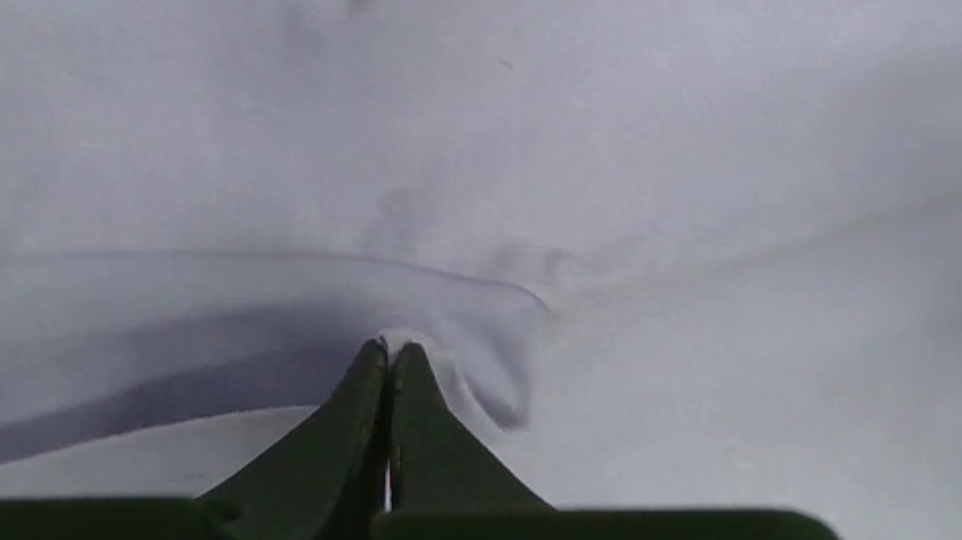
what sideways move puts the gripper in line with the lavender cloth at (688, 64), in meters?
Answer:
Right by 0.071 meters.
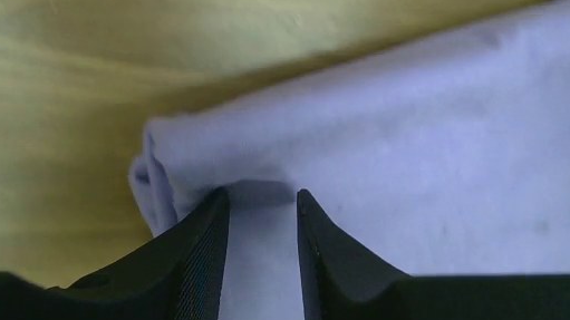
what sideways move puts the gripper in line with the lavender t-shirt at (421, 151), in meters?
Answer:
Right by 0.064 meters.
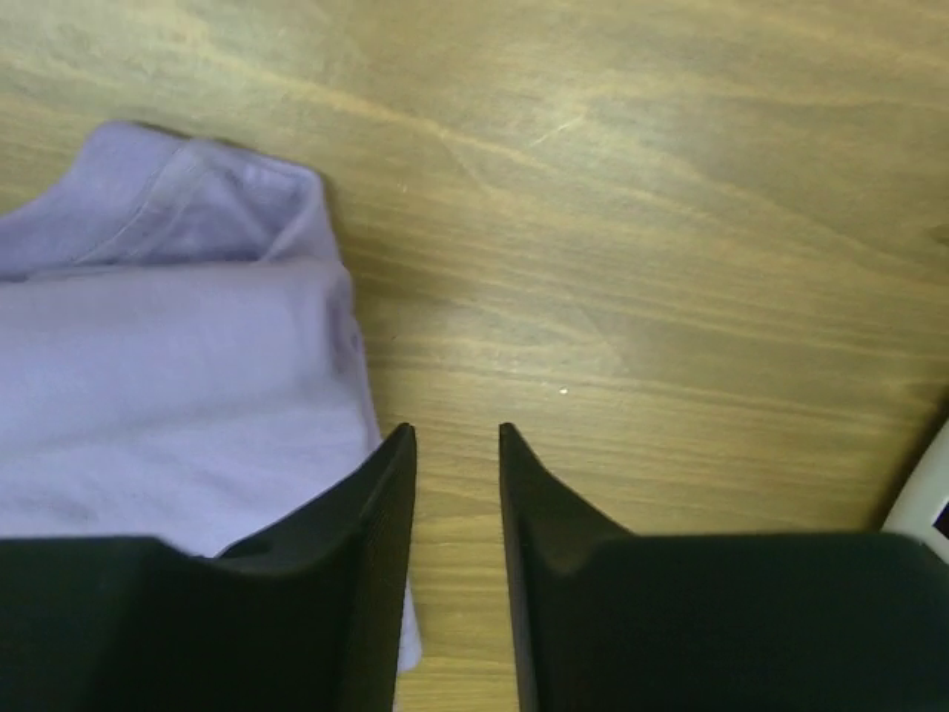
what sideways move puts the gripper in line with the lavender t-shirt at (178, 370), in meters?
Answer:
Left by 0.073 meters.
